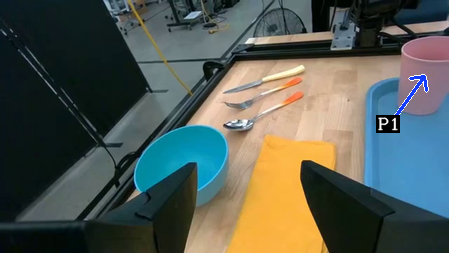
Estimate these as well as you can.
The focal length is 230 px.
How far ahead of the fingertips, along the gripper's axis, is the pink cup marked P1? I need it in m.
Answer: 0.247m
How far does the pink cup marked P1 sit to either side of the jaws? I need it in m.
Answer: 0.285m to the right
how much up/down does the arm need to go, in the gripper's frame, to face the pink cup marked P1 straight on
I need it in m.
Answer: 0.015m up
